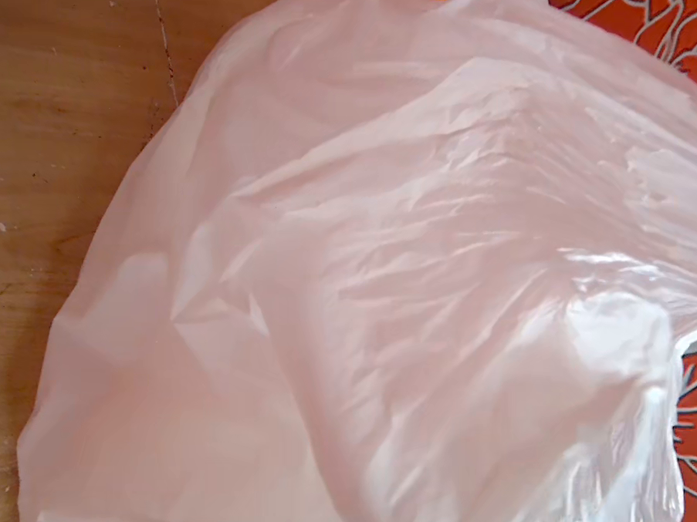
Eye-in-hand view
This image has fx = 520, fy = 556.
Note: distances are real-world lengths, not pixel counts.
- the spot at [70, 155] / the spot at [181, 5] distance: 0.11 m.
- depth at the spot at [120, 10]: 0.32 m.
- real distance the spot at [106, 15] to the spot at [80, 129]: 0.06 m.
